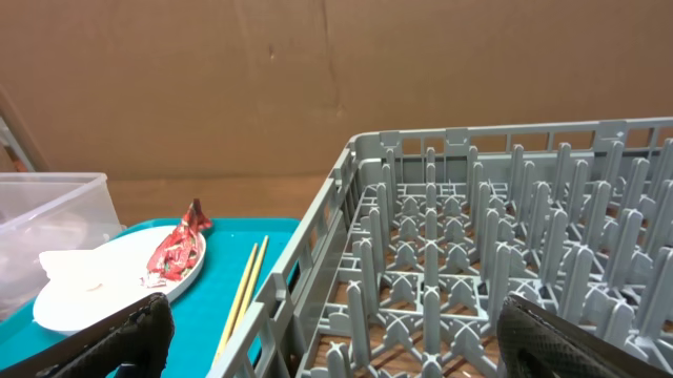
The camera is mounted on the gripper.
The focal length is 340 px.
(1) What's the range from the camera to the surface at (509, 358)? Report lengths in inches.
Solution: 3.5
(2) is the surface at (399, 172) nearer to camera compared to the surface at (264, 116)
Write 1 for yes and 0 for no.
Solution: 1
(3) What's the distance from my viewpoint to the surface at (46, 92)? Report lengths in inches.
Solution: 28.3
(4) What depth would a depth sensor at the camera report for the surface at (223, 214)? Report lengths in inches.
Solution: 21.9
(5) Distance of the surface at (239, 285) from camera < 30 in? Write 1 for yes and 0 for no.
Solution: 1
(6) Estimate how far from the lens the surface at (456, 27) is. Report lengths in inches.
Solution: 19.6
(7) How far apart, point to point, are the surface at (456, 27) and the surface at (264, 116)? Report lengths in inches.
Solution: 13.8
